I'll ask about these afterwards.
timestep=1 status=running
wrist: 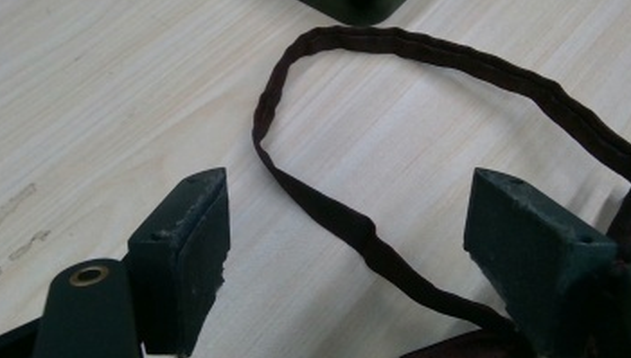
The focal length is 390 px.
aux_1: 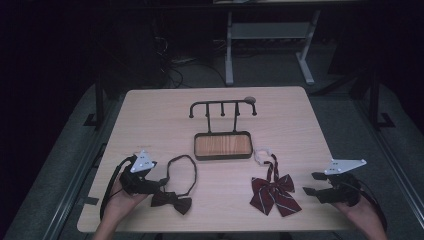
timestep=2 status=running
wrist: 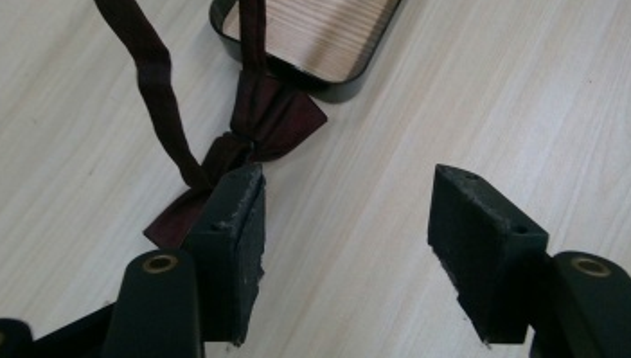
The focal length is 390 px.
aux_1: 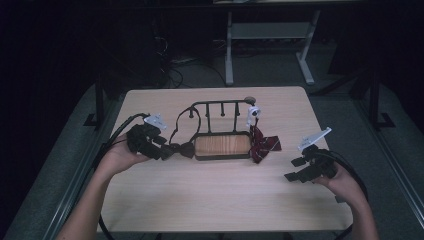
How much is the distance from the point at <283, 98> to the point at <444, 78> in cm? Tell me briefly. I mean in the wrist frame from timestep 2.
approx 10 centimetres
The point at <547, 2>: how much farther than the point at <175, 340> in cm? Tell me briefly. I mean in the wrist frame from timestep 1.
Looks like 13 centimetres.
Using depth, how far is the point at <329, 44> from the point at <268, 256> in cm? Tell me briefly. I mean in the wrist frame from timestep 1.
Roughly 11 centimetres in a straight line.
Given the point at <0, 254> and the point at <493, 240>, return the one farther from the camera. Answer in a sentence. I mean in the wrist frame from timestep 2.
The point at <0, 254> sits farther back.
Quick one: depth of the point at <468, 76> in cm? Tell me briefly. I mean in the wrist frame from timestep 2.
24 centimetres from the camera.
